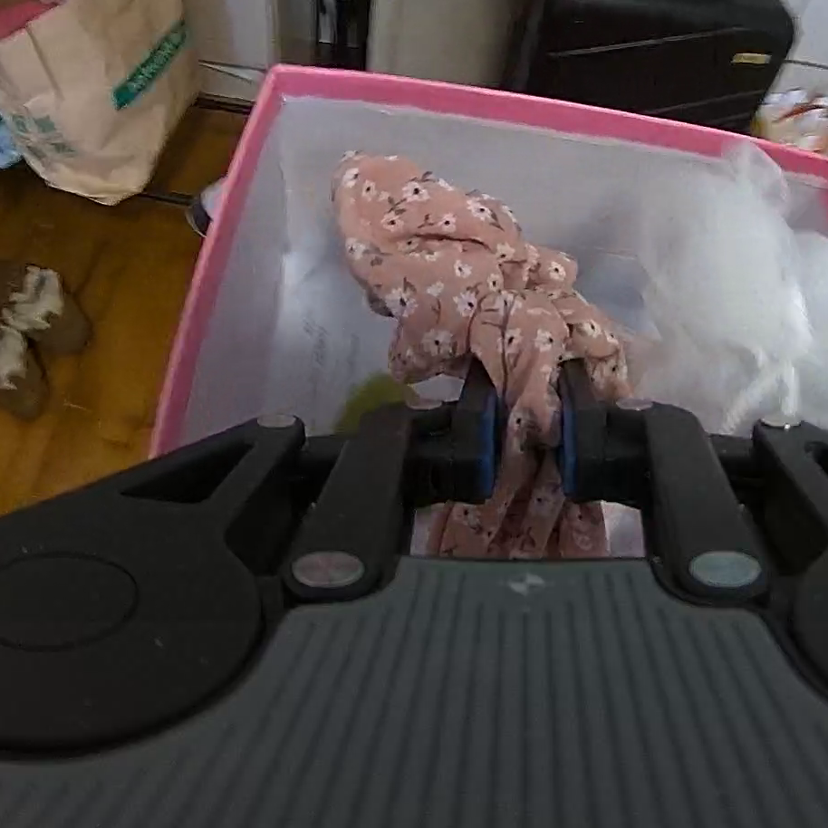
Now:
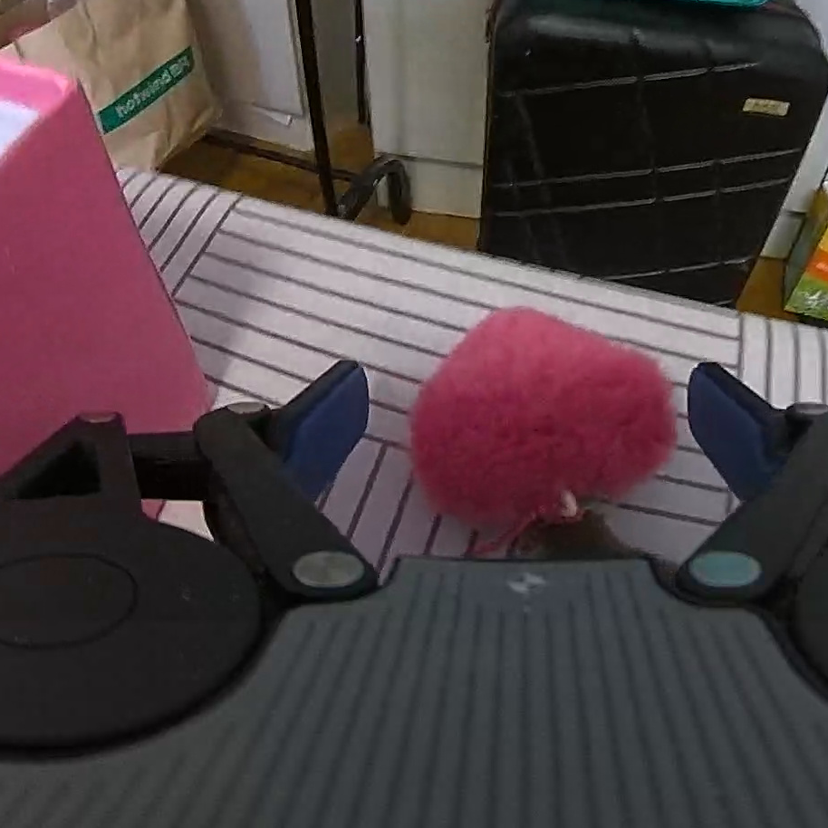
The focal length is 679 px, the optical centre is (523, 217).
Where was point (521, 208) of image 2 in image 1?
hidden
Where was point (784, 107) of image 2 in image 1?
[764, 58]
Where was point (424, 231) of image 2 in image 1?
hidden
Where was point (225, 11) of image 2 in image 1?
out of view
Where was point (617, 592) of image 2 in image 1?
on the gripper
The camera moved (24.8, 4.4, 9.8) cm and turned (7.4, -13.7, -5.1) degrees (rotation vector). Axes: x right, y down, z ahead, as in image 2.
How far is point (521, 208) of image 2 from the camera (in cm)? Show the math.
Match in image 1: hidden, so can't triangulate
Estimated depth ≈ 77.3 cm
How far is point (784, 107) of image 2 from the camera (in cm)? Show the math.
Match in image 1: (764, 58)
Lens distortion: too large to triangulate
Estimated depth ≈ 64.7 cm
